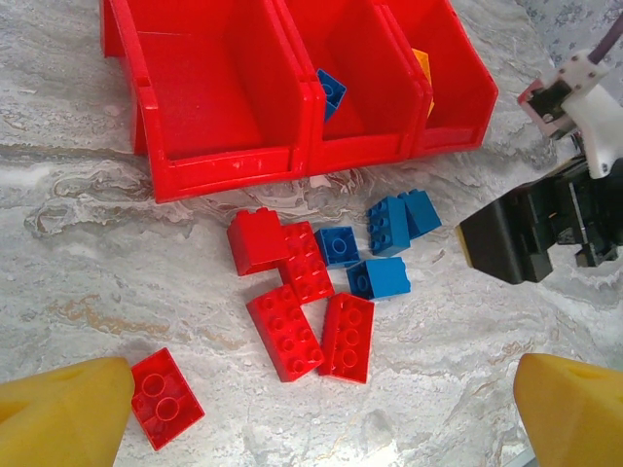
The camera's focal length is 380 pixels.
Which direction word would mislead someone about where the red lego at column 347, row 333 is relative to the red plastic brick at column 165, row 406, right or left?
=> left
Which border of the image, left or right, is nearer to the red plastic brick at column 165, row 406?
=> left
If the photo were a map with north at the top, would the red plastic brick at column 165, row 406 be south of the red lego at column 347, row 333?
=> yes
